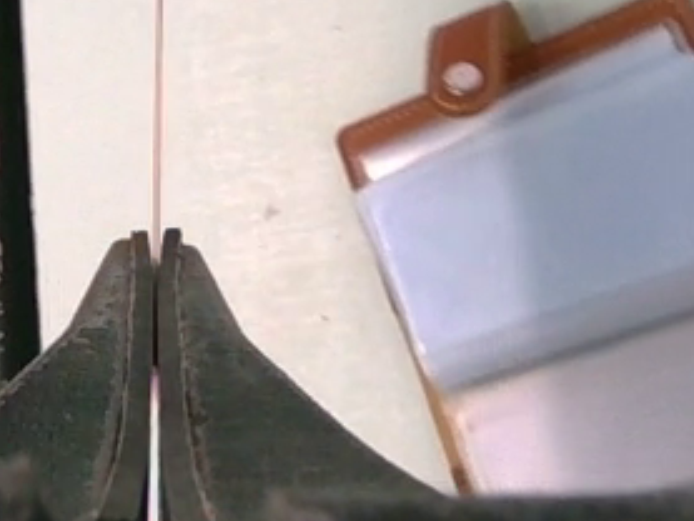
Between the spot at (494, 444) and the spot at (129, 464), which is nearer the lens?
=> The spot at (129, 464)
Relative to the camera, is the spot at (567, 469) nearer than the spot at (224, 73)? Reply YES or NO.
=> YES
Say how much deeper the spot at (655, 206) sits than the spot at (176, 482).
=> About 21.8 cm
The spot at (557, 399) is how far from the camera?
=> About 29.5 cm
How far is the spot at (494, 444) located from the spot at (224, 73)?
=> About 14.0 cm
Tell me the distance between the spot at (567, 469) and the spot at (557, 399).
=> About 1.7 cm
